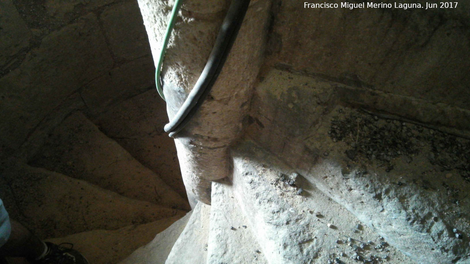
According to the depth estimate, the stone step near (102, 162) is 143 centimetres from the camera.
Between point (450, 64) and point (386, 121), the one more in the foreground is point (450, 64).
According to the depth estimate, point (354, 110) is 74 centimetres from the camera.
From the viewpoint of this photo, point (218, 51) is 62 centimetres away.
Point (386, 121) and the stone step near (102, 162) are 117 centimetres apart.
